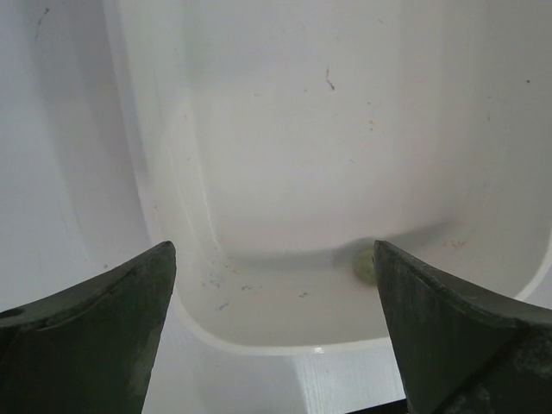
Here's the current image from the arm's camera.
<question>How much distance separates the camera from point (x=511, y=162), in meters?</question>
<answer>around 0.257 m</answer>
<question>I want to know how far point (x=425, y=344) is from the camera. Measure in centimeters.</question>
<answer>around 9.7 cm</answer>
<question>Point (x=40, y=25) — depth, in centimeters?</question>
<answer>around 23.8 cm</answer>
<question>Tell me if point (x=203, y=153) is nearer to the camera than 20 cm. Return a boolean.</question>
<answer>false</answer>
